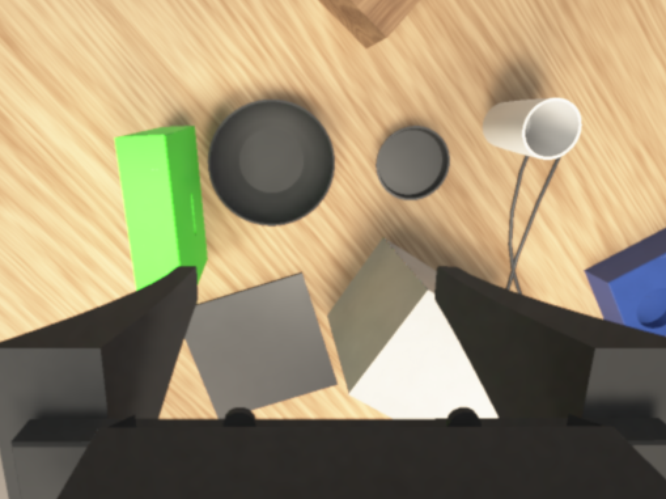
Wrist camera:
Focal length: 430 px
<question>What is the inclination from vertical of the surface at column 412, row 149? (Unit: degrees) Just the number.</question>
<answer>90</answer>
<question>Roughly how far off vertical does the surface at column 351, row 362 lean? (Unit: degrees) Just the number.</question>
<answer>0</answer>
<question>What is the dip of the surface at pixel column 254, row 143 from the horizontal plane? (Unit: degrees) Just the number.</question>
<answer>1</answer>
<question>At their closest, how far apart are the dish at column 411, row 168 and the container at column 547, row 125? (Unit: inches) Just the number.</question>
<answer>1</answer>
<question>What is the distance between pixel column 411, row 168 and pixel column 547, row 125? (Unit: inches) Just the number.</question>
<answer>3</answer>
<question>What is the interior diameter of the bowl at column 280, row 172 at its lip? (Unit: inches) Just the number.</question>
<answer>3</answer>
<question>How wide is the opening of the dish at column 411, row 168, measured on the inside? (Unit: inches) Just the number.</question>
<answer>2</answer>
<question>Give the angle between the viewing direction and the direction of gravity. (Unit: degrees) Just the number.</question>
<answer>21</answer>
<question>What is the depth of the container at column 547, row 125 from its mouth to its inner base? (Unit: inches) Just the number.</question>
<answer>2</answer>
